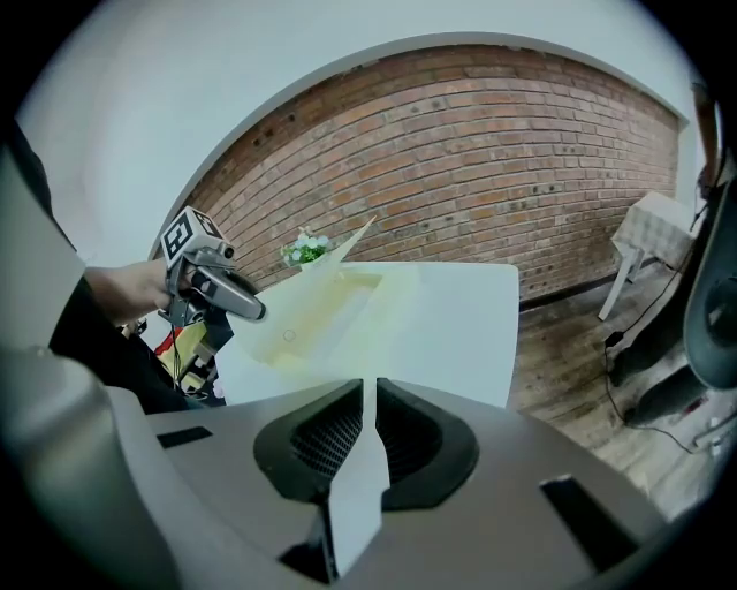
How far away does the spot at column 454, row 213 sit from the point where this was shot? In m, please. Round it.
around 0.69m

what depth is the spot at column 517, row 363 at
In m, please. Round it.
around 0.77m

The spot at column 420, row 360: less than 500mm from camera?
yes

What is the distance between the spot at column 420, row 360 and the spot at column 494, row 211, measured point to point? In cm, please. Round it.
around 79cm

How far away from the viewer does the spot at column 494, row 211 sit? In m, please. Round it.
around 0.65m

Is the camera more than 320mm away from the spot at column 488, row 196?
yes

